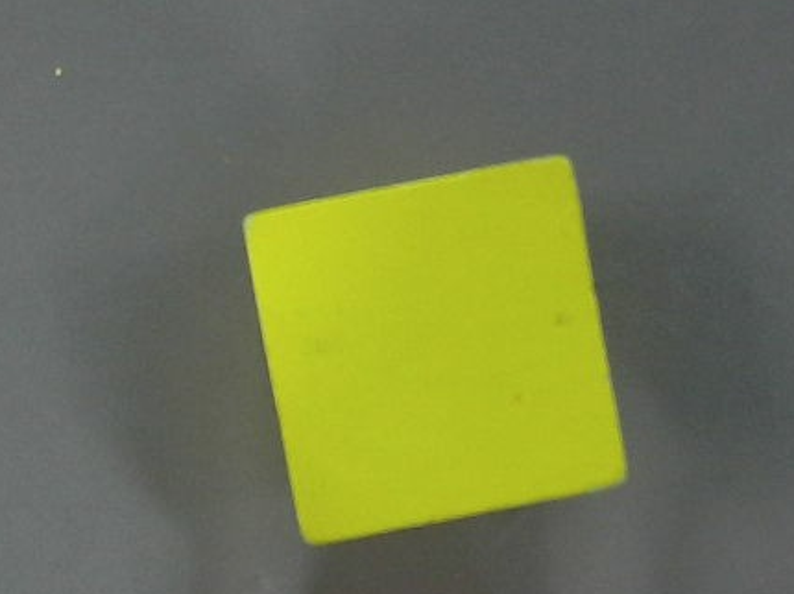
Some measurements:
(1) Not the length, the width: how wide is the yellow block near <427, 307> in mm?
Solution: 49 mm.
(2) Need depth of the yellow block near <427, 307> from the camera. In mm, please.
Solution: 127 mm.
